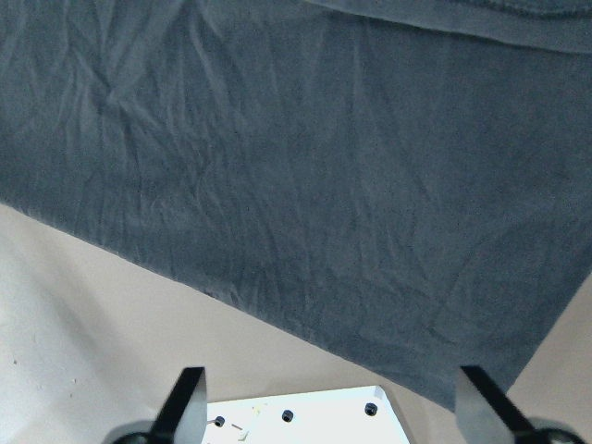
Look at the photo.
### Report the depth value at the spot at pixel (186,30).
11.2 inches.

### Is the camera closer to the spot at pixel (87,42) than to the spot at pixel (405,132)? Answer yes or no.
No.

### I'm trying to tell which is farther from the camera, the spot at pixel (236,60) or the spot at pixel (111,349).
The spot at pixel (111,349).

